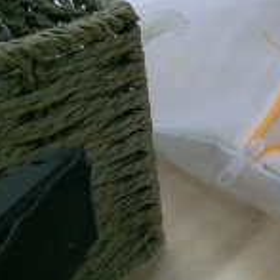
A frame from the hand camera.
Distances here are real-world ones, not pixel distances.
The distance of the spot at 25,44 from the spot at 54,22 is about 67 millimetres.
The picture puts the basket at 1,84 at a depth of 127 millimetres.
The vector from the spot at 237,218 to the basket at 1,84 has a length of 141 millimetres.
